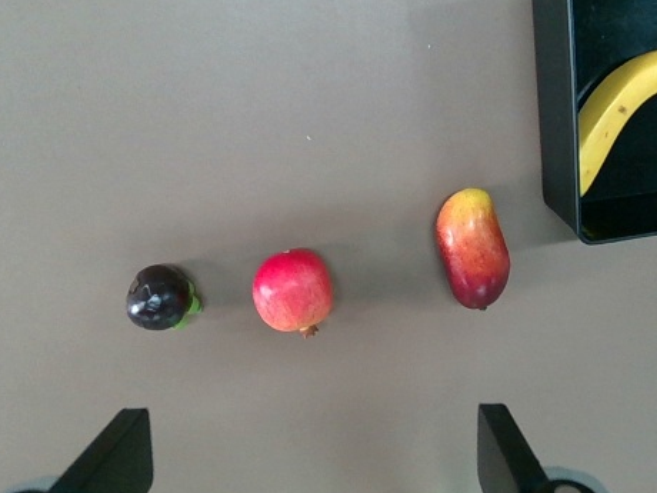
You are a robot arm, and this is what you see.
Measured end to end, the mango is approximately 4.4 inches.
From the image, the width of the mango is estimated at 2.5 inches.
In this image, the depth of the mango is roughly 20.6 inches.
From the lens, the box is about 19.1 inches away.
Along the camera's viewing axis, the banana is 20.3 inches out.
